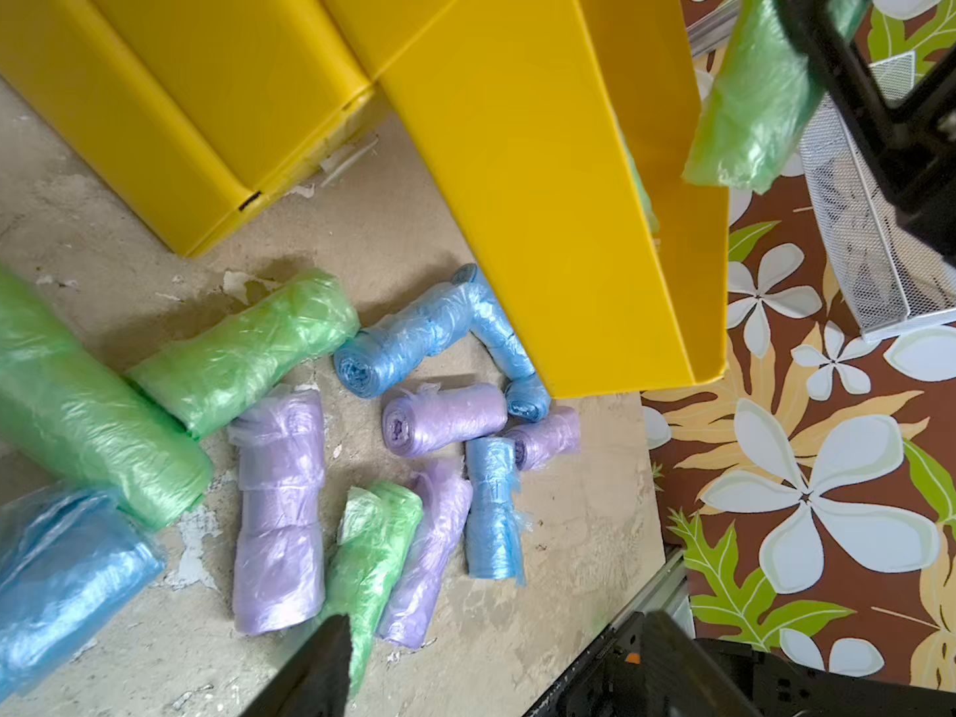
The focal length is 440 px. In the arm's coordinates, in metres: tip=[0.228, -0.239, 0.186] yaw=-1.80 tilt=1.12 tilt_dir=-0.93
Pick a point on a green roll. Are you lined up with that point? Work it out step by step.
Green roll: pixel (53, 388)
Where the gripper would land, going straight down: (187, 584)
Offset right in the image ≈ -0.063 m
Offset up in the image ≈ 0.066 m
Image right, in the arm's axes = (cos(yaw), sin(yaw)) = (cos(-1.80), sin(-1.80)) = (-0.227, -0.974)
Image up, in the arm's axes = (-sin(yaw), cos(yaw)) = (0.974, -0.227)
Move = offset right × image right + offset up × image up = -0.063 × (-0.227, -0.974) + 0.066 × (0.974, -0.227) = (0.079, 0.046) m
New position = tip + move = (0.228, -0.239) + (0.079, 0.046) = (0.307, -0.193) m
Distance to move = √(0.079² + 0.046²) = 0.091 m
Lined up (within 0.02 m)? 0.091 ≥ 0.02, so no
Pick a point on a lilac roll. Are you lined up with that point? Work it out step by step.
Lilac roll: pixel (444, 489)
Where the gripper would land, going straight down: (187, 584)
Offset right in the image ≈ 0.126 m
Offset up in the image ≈ 0.045 m
Image right, in the arm's axes = (cos(yaw), sin(yaw)) = (cos(-1.80), sin(-1.80)) = (-0.227, -0.974)
Image up, in the arm's axes = (-sin(yaw), cos(yaw)) = (0.974, -0.227)
Move = offset right × image right + offset up × image up = 0.126 × (-0.227, -0.974) + 0.045 × (0.974, -0.227) = (0.015, -0.133) m
New position = tip + move = (0.228, -0.239) + (0.015, -0.133) = (0.243, -0.372) m
Distance to move = √(0.015² + (-0.133)²) = 0.134 m
Lined up (within 0.02 m)? 0.134 ≥ 0.02, so no
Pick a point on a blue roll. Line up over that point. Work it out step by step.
Blue roll: pixel (492, 533)
Where the gripper would land, going straight down: (187, 584)
Offset right in the image ≈ 0.181 m
Offset up in the image ≈ 0.019 m
Image right, in the arm's axes = (cos(yaw), sin(yaw)) = (cos(-1.80), sin(-1.80)) = (-0.227, -0.974)
Image up, in the arm's axes = (-sin(yaw), cos(yaw)) = (0.974, -0.227)
Move = offset right × image right + offset up × image up = 0.181 × (-0.227, -0.974) + 0.019 × (0.974, -0.227) = (-0.023, -0.181) m
New position = tip + move = (0.228, -0.239) + (-0.023, -0.181) = (0.205, -0.420) m
Distance to move = √((-0.023)² + (-0.181)²) = 0.182 m
Lined up before moving (within 0.02 m)? 0.182 ≥ 0.02, so no
